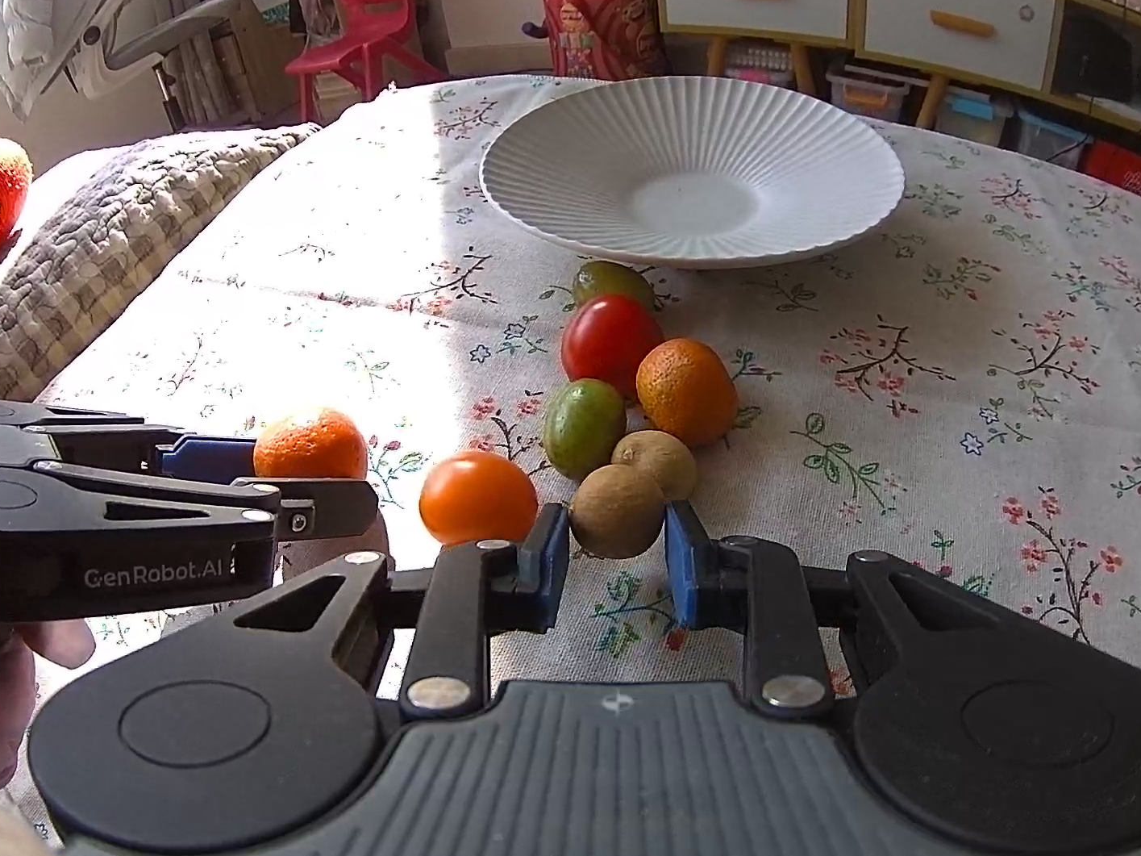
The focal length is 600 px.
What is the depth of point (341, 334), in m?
0.267
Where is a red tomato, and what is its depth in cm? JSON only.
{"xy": [609, 336], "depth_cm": 21.1}
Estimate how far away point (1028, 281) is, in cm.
25.7
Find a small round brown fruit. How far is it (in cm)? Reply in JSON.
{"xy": [618, 507], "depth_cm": 13.8}
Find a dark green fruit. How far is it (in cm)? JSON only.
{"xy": [581, 435], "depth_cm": 19.1}
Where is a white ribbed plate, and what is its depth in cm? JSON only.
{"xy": [693, 173], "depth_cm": 33.0}
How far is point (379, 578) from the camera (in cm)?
8.3
